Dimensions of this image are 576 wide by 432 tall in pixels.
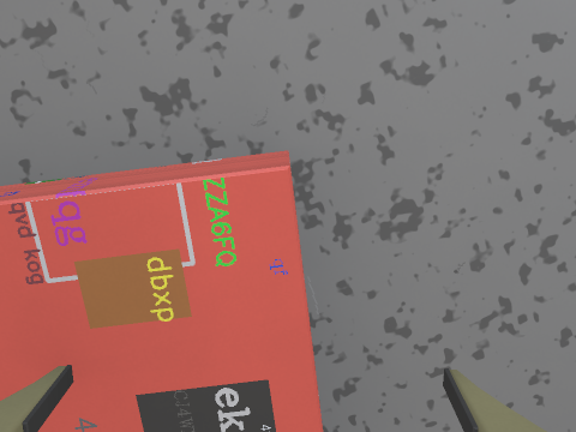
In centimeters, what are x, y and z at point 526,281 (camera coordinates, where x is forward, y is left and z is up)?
(16.1, -7.1, -2.0)

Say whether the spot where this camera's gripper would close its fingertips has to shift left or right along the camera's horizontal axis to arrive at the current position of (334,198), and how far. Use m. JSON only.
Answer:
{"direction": "right", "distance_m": 0.021}

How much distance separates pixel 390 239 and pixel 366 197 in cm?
1.5

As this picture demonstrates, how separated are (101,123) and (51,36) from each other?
25 mm

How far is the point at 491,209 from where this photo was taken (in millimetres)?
155

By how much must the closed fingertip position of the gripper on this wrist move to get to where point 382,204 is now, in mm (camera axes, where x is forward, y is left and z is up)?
(18, -35, 44)

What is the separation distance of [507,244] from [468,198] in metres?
0.019

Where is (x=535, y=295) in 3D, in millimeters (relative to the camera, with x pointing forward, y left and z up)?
(163, -75, -24)

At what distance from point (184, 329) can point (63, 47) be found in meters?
0.080

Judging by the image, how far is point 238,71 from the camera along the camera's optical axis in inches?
5.68

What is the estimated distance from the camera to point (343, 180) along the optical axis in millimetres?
153

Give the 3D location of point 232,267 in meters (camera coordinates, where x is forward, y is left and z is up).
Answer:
(0.132, 0.014, -0.012)

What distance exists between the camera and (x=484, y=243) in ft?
0.518

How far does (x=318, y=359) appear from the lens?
0.550 ft

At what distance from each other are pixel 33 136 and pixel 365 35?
94mm

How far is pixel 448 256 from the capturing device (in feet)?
0.522

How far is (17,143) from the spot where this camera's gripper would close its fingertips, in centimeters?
9.1

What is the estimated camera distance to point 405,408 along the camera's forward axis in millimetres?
173

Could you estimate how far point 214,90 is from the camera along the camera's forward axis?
14.6 cm

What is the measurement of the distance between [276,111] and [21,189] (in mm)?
70

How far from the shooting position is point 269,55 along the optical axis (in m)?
0.143
